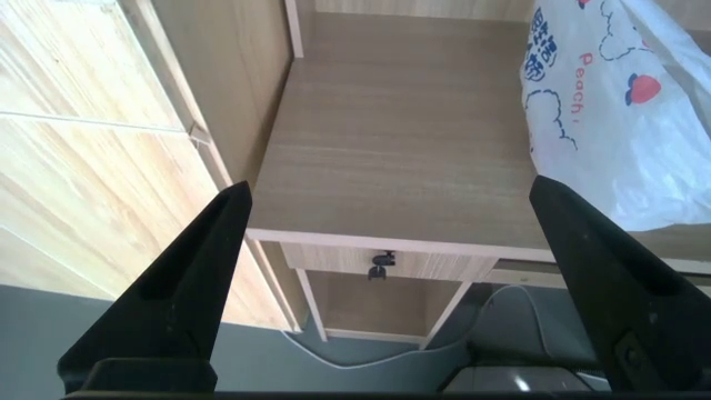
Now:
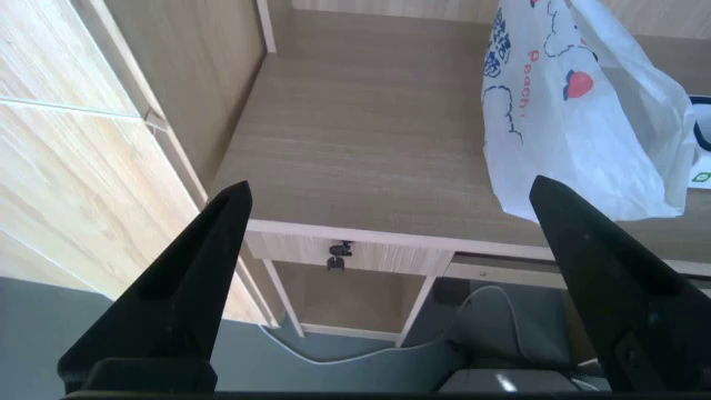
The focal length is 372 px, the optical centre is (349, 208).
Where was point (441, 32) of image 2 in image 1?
[470, 32]
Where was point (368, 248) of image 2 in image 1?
[410, 257]
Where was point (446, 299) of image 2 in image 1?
[472, 301]
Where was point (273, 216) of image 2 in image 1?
[313, 227]
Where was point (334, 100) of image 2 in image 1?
[368, 105]
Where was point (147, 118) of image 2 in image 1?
[191, 132]
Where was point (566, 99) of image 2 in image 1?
[629, 104]
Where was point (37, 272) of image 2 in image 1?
[59, 283]
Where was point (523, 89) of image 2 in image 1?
[575, 93]
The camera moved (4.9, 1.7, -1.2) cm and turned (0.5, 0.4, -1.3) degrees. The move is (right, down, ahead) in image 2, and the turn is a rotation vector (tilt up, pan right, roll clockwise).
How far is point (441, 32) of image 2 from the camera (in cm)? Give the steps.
Match in image 1: (470, 32)
Lens distortion: small
With the camera's turn undone = (470, 32) rotated by (-0.5, -0.4, 1.3) degrees = (471, 39)
Disparity in x = 471 - 441 = 30 px
Pixels from centre = 471 - 349 = 122 px
Depth = (focal length * move right - pixels from centre * move ahead) / disparity = (372 * 4.9 - 122 * (-1.2)) / 30 = (1822.8 - (-146.4)) / 30 = 1969.2 / 30 = 65.6 cm
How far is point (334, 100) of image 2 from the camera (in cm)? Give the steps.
Match in image 1: (368, 105)
Lens distortion: small
With the camera's turn undone = (368, 105) rotated by (-0.5, -0.4, 1.3) degrees = (368, 109)
Disparity in x = 368 - 334 = 34 px
Pixels from centre = 368 - 349 = 19 px
Depth = (focal length * move right - pixels from centre * move ahead) / disparity = (372 * 4.9 - 19 * (-1.2)) / 34 = (1822.8 - (-22.8)) / 34 = 1845.6 / 34 = 54.3 cm
